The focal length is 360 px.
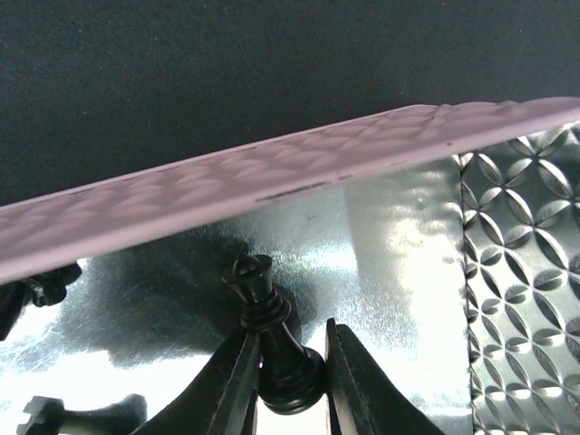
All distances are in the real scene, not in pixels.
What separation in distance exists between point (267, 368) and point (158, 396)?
0.034 m

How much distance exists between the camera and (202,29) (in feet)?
0.259

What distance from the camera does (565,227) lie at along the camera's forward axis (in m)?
0.081

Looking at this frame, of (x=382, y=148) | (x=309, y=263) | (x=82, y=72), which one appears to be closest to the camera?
(x=382, y=148)

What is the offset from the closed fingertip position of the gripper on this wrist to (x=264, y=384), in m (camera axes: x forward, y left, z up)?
(-0.009, 0.007, -0.007)

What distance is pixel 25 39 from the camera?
0.070 m

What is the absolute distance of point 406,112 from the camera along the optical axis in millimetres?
86

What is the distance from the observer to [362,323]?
0.366 ft

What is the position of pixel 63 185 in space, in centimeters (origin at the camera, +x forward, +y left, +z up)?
(7.8, 5.0, 0.8)

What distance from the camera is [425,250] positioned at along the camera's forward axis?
111mm

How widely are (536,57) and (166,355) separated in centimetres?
14.0

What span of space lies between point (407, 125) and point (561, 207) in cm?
4.5

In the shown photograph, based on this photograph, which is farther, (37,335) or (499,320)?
(499,320)

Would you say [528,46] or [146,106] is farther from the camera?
[528,46]

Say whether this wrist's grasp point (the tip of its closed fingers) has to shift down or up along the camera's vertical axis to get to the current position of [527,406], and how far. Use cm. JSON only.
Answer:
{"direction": "down", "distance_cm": 2.5}

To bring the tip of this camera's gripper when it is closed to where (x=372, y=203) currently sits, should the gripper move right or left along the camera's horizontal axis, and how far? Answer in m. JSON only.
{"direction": "right", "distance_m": 0.022}

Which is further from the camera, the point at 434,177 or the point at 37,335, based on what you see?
the point at 434,177

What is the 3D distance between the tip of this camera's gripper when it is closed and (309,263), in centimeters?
2.2

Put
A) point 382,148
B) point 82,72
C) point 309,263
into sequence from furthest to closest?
point 309,263 → point 82,72 → point 382,148

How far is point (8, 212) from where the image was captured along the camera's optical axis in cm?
6.6

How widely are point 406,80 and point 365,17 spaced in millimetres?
20

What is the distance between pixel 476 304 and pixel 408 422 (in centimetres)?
8.2

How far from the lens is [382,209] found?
4.06 inches

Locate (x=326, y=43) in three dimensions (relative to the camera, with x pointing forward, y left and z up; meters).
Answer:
(0.088, -0.009, 0.044)

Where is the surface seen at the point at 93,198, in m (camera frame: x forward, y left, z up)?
(0.062, 0.034, 0.004)

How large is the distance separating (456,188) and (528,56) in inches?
1.83

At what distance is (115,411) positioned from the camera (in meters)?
0.093
